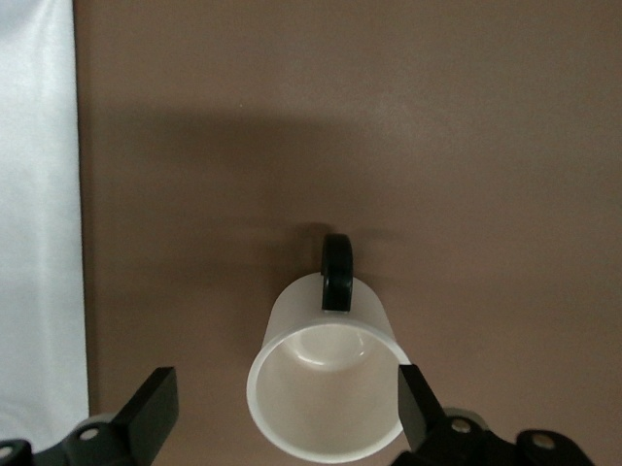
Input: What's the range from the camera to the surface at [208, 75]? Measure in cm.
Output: 24.9 cm
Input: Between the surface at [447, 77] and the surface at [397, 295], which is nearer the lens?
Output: The surface at [447, 77]
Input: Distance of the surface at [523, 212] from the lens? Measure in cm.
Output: 27.0 cm
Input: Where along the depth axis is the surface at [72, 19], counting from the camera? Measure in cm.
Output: 24.1 cm
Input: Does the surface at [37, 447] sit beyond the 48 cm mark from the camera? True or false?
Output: False
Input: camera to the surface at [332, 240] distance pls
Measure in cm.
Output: 23.8 cm
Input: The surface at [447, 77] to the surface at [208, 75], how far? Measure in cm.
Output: 15.9 cm
